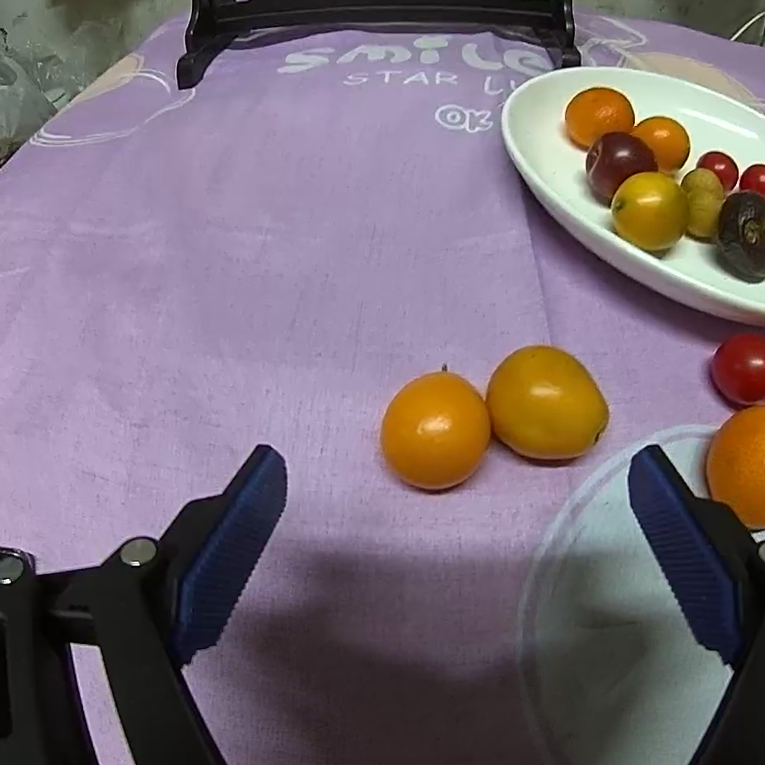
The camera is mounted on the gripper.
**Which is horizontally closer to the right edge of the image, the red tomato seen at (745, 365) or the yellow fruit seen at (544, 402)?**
The red tomato.

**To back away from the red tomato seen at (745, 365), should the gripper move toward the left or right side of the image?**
Left.

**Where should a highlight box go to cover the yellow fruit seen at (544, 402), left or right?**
Right.

